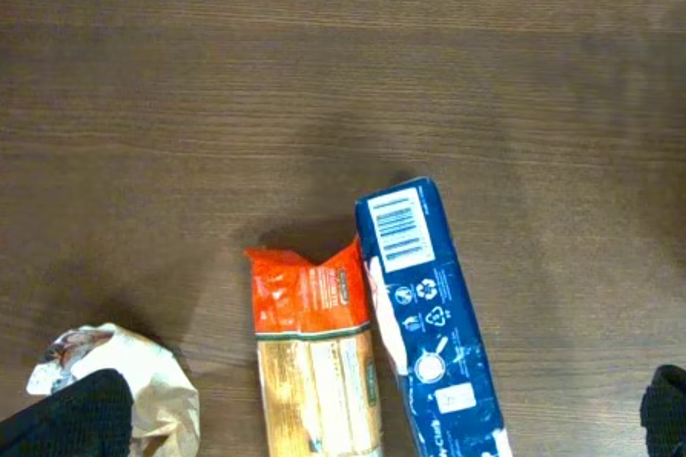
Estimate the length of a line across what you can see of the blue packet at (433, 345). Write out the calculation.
True size ≈ 5.5 cm
Edges: (391, 357), (478, 333)
Size in pixels = √((478 − 391)² + (357 − 333)²) = 90 px
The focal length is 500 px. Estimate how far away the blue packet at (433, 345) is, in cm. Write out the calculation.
Distance from the camera = focal length × true size / size in pixels = 500 × 5.5 / 90 = 30.6 cm
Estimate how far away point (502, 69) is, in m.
0.384
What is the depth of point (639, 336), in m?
0.363
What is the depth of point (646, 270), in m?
0.367
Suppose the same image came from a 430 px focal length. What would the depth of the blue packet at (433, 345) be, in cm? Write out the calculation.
Distance from the camera = focal length × true size / size in pixels = 430 × 5.5 / 90 = 26.3 cm
